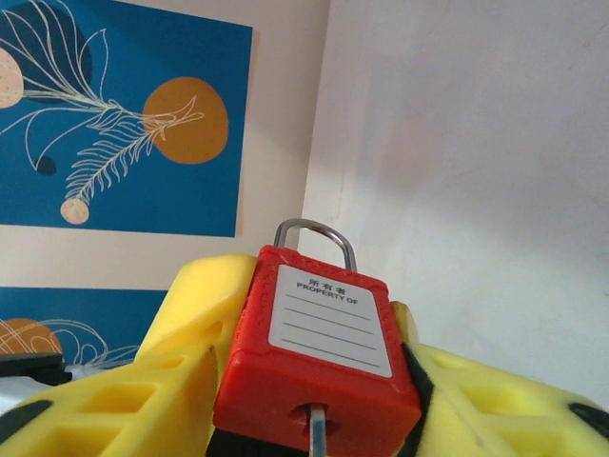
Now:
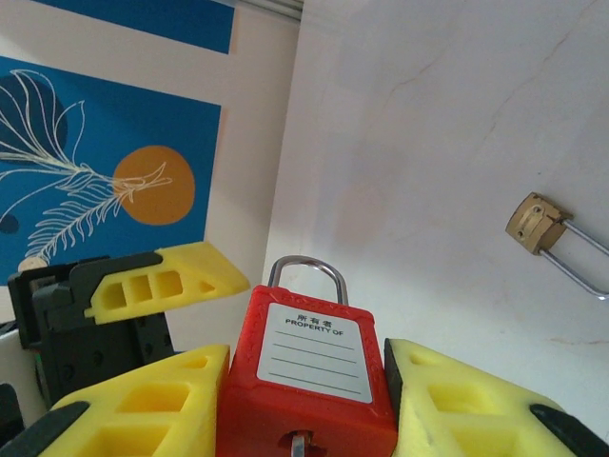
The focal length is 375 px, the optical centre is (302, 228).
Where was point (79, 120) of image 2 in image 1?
[102, 51]
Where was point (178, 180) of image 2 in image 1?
[210, 115]
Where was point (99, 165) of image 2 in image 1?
[128, 101]
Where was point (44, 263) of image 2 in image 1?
[84, 204]
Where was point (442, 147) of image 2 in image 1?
[529, 49]
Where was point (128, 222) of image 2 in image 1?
[162, 161]
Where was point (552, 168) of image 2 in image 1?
out of view
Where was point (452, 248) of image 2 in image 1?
[536, 184]
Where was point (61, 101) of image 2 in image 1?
[82, 30]
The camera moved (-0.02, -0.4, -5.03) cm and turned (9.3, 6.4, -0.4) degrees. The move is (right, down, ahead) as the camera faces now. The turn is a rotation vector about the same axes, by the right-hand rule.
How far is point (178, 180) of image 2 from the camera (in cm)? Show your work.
Same point in image 1: (210, 115)
Lens distortion: small
With the camera's turn undone = (210, 115) rotated by (-9.3, -6.4, 0.4) degrees = (169, 175)
Disparity in x = 169 - 178 = -9 px, too small to triangulate
Depth by eye ≈ 77.3 cm
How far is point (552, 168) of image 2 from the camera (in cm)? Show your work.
Same point in image 1: out of view, so can't triangulate
Depth by eye ≈ 22.5 cm
